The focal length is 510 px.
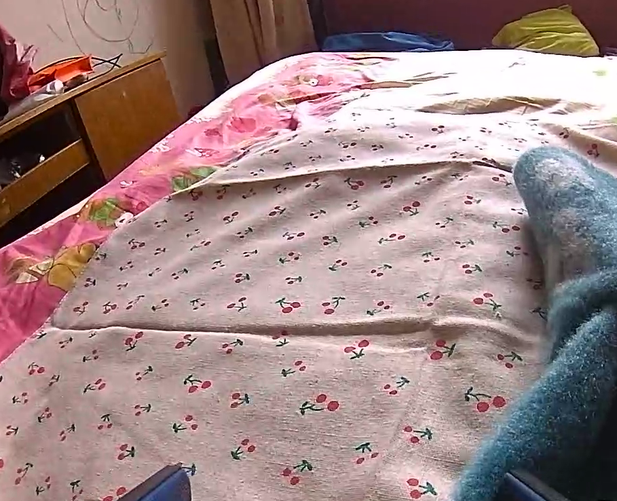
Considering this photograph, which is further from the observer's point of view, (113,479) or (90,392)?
(90,392)

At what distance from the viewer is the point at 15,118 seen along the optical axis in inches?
41.02

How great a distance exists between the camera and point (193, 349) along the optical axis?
0.985 feet

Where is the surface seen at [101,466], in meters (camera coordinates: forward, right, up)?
(0.237, -0.113, -0.109)

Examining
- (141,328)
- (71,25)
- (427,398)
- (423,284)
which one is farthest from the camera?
(71,25)

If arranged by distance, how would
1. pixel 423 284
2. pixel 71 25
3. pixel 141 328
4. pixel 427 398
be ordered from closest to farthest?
pixel 427 398
pixel 423 284
pixel 141 328
pixel 71 25

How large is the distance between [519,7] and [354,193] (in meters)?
1.816

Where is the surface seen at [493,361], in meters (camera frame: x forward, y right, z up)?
(0.225, 0.088, -0.051)

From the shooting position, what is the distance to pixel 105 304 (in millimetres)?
388

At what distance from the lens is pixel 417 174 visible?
0.416m

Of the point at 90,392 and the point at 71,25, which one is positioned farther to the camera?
the point at 71,25

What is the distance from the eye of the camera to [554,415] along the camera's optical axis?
0.152m

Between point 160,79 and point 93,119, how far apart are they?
10.71 inches

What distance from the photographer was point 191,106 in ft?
7.392

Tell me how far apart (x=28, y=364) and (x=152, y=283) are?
118 mm

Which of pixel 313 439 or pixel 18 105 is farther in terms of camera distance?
pixel 18 105

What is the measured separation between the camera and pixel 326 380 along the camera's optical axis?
0.248 m

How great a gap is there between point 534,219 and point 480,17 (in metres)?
1.897

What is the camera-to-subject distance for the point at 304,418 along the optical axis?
0.230 meters

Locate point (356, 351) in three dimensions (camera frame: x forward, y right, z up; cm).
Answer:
(26.2, 2.5, -5.3)

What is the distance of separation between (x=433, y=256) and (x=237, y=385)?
14.6cm

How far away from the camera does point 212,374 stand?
10.95 inches

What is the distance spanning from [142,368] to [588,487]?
256 millimetres
